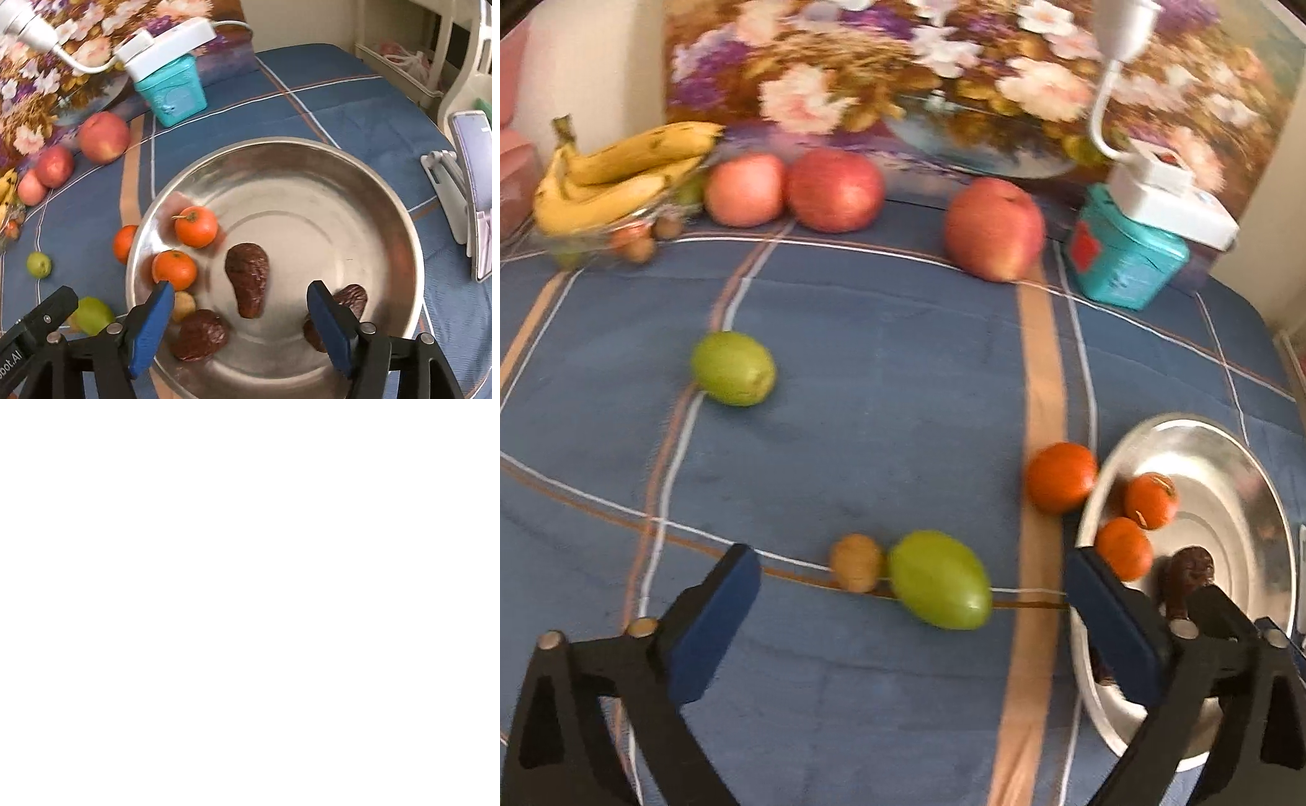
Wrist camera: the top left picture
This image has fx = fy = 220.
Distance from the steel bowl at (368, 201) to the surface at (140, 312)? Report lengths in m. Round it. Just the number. 0.18
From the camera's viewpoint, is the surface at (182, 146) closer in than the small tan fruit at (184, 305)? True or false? False
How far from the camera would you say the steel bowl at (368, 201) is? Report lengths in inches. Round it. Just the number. 7
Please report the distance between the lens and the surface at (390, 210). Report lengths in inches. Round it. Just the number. 6
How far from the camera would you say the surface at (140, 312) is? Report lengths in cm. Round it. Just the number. 7
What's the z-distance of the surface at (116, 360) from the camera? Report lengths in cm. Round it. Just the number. 5
